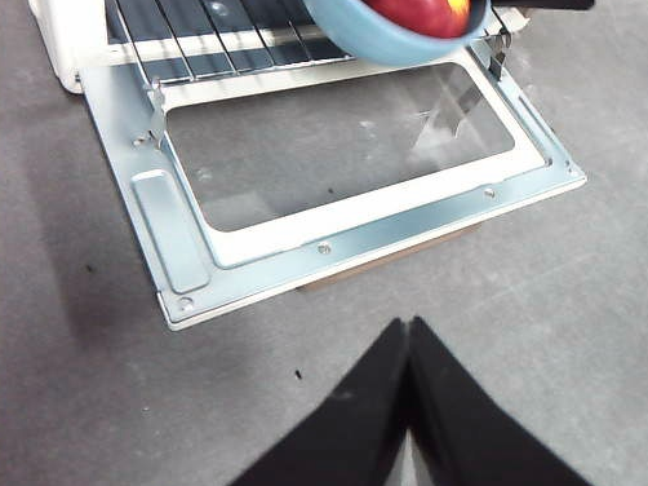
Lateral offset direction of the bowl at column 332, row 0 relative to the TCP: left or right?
left
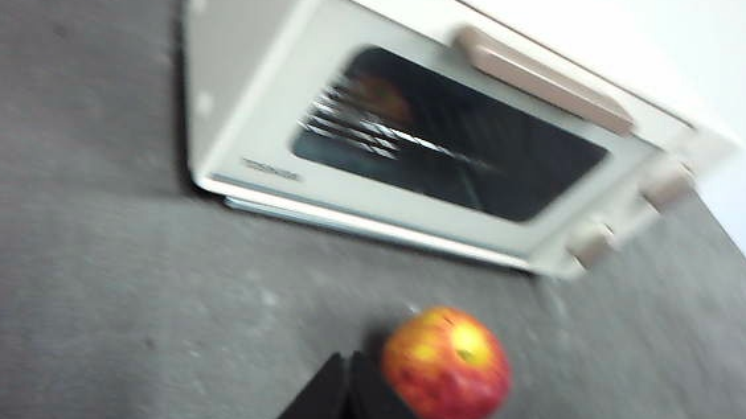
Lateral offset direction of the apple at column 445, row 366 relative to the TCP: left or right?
right
